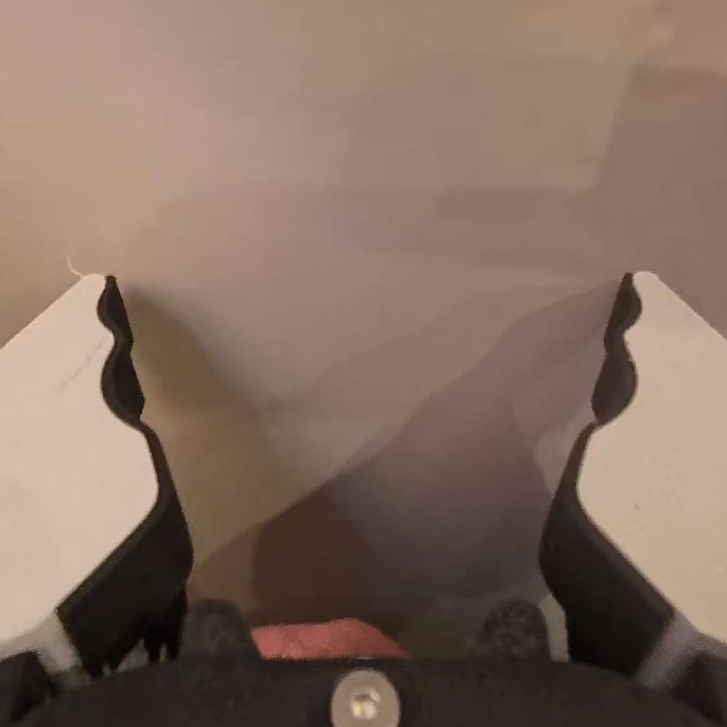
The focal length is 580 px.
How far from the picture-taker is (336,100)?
5.41 inches

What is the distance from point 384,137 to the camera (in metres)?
0.137

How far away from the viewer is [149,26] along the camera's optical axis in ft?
0.454

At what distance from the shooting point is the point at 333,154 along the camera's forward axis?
13.8 cm

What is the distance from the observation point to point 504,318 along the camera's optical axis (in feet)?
0.452

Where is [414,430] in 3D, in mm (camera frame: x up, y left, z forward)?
(-15, -12, 139)

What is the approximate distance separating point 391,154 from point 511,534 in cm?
9.5

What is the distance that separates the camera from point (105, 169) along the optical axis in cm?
14.0

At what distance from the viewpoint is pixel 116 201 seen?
140 millimetres

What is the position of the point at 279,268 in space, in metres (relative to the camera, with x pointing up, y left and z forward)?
(0.024, 0.020, 0.139)

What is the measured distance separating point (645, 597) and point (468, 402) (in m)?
0.077

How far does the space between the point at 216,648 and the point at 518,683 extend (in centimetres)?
2.9

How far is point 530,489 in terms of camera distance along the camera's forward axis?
0.456 ft

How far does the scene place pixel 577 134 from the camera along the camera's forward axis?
13.6 centimetres

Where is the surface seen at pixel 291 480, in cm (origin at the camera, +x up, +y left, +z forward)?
(-2.7, 1.7, 14.1)

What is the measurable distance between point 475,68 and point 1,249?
126mm
